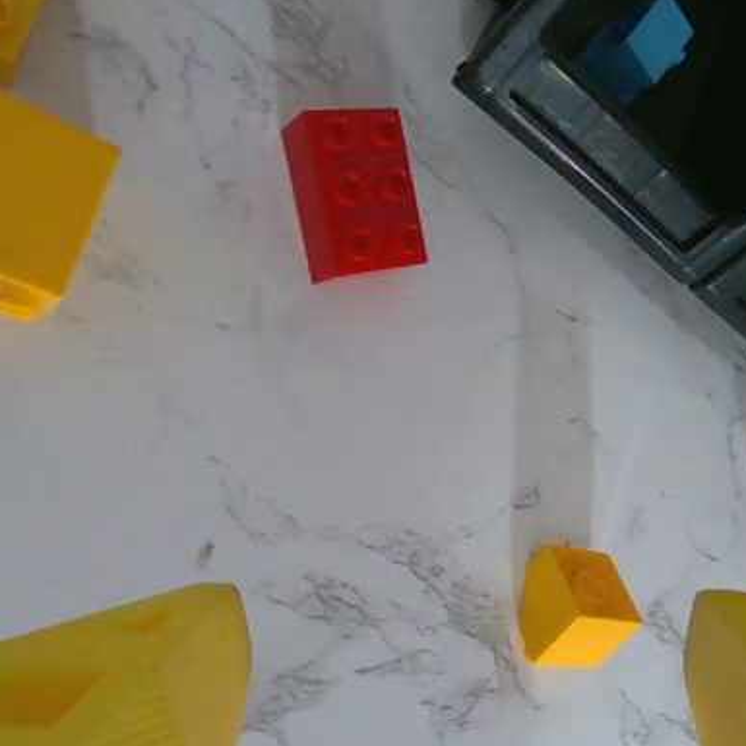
1. If the robot exchanged the positions of the small yellow brick near <578, 607> and the red brick near <355, 192>, would the red brick near <355, 192> appear on the left or right of the small yellow brick near <578, 607>?
1) left
2) right
2) right
2. If the picture were rotated 90 degrees clockwise, would the small yellow brick near <578, 607> appear above or below the red brick near <355, 192>?
1) above
2) below
2) below
3. If you pan a magnifier downward starting at the photo's top edge, which of the small yellow brick near <578, 607> or the red brick near <355, 192> does it pass over first?
1) the red brick
2) the small yellow brick
1) the red brick
